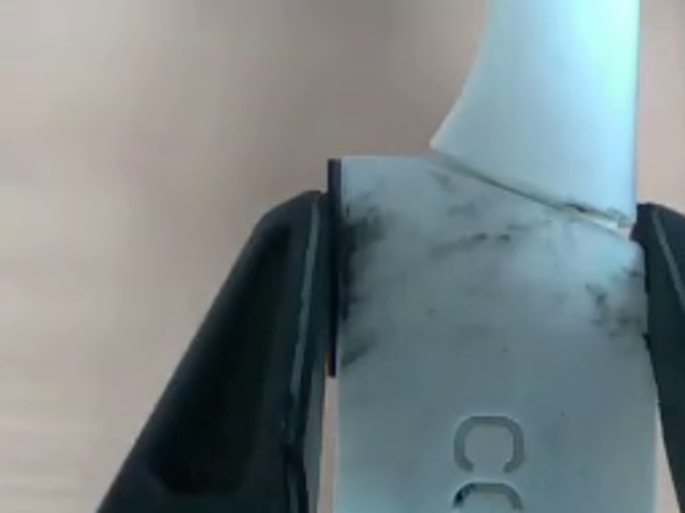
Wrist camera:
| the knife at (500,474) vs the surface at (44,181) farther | the surface at (44,181) |
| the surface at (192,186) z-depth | 344mm |
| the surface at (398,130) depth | 346mm |
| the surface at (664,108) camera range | 336mm |
